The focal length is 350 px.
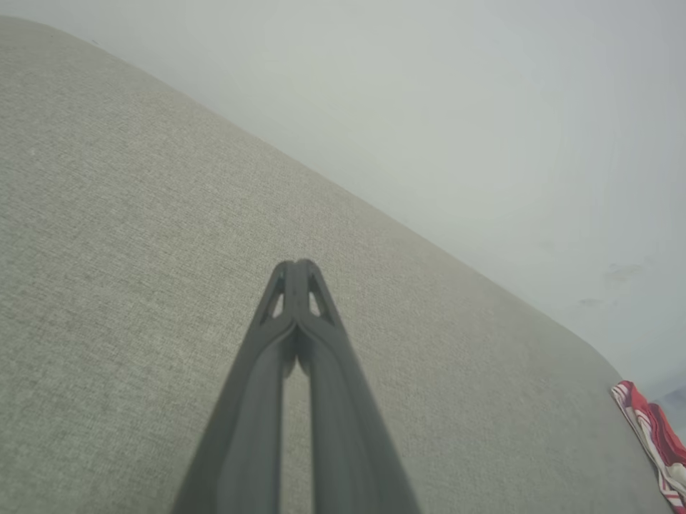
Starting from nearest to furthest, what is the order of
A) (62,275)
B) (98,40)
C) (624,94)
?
(62,275) < (98,40) < (624,94)

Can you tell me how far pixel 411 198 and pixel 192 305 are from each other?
0.557 meters

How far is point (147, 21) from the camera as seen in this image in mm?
515

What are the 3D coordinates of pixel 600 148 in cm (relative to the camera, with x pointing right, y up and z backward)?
(45.8, 19.4, -63.9)

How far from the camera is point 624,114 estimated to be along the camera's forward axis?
60.3 centimetres

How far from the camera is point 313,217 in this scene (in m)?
0.366

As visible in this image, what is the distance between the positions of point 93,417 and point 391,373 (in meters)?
0.198

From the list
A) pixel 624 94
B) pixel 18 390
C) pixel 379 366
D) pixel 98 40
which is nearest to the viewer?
pixel 18 390

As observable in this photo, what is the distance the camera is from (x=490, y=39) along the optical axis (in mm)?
536

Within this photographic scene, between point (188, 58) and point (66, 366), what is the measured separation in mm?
563

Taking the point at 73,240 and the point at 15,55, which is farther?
the point at 15,55

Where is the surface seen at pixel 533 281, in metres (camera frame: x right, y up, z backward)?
(0.431, -0.055, -0.825)

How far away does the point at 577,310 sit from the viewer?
877 mm

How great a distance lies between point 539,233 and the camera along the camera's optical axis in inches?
29.38

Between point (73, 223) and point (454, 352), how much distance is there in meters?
0.329

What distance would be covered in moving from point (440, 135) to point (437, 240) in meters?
0.223

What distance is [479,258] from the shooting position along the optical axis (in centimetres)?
78.7

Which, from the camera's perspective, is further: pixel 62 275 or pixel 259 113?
pixel 259 113

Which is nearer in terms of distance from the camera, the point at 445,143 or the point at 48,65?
the point at 48,65

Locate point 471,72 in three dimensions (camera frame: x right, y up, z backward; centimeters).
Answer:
(20.7, 29.7, -56.4)

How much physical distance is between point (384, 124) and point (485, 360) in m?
0.422

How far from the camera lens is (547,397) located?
0.393m

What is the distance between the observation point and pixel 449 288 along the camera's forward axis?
0.439 metres
